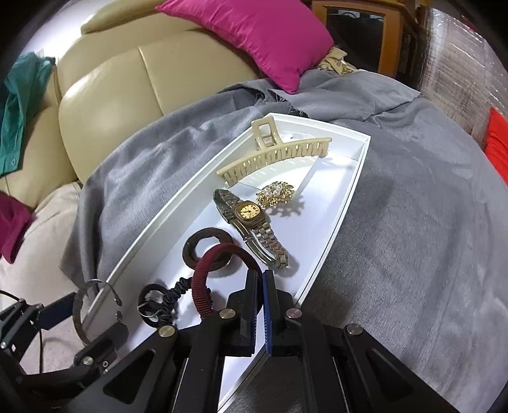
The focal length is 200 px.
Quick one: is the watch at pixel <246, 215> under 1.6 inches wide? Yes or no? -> yes
